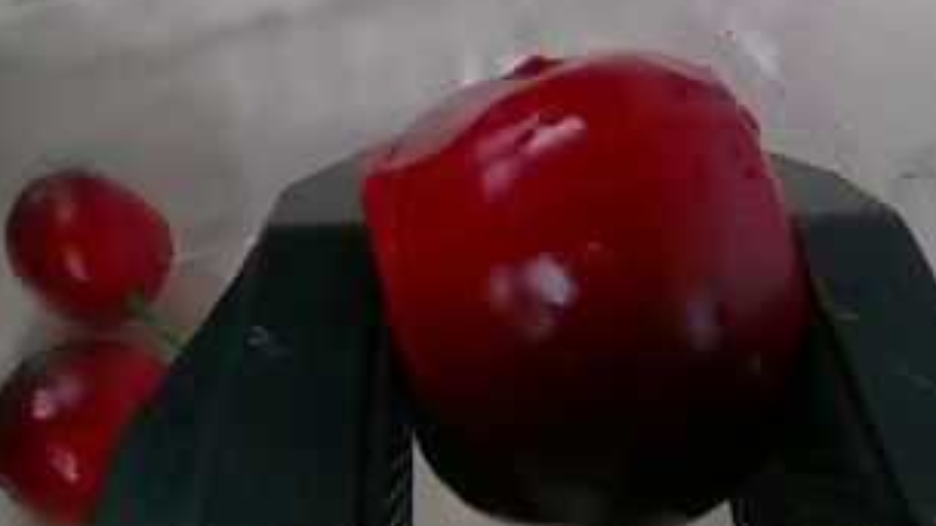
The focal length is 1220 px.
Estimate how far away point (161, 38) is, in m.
0.283
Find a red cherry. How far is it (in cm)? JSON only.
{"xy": [87, 241], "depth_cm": 22.3}
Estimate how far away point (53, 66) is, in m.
0.280
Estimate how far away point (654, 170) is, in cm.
6.5
